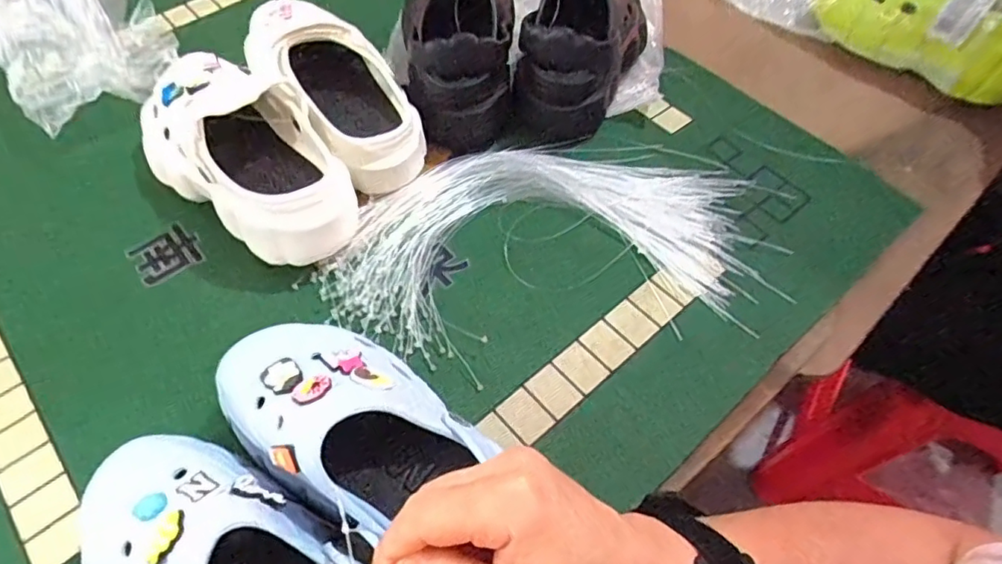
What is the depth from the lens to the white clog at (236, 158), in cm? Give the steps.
Edge pixels: (156, 81), (354, 234)
True size across the line of sight ≈ 22.5 cm
Size in pixels = √((354 - 156)² + (234 - 81)²) = 250 px
Focal length ≈ 580 px
Depth = focal length · true size / size in pixels = 580 · 22.5 / 250 = 52.2 cm
